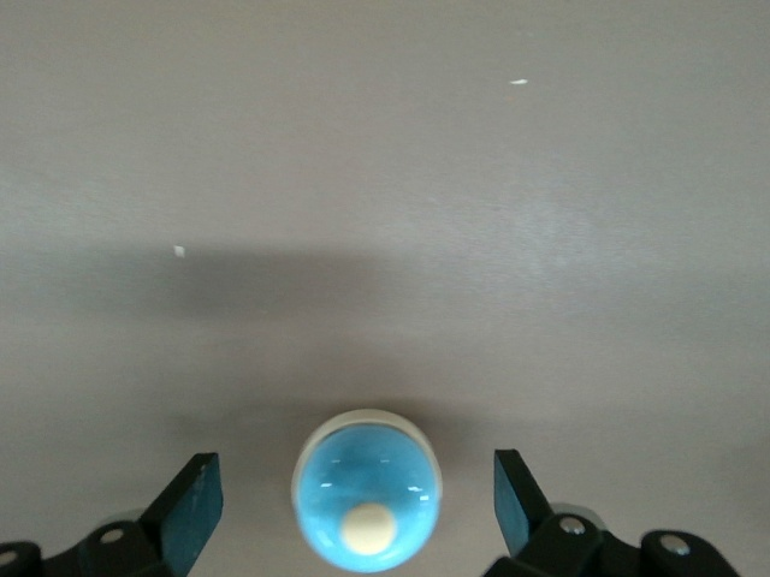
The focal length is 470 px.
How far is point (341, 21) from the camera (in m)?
0.201
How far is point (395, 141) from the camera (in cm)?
20.4
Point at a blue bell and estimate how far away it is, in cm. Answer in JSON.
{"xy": [368, 509], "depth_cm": 17.2}
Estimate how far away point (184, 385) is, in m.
0.209
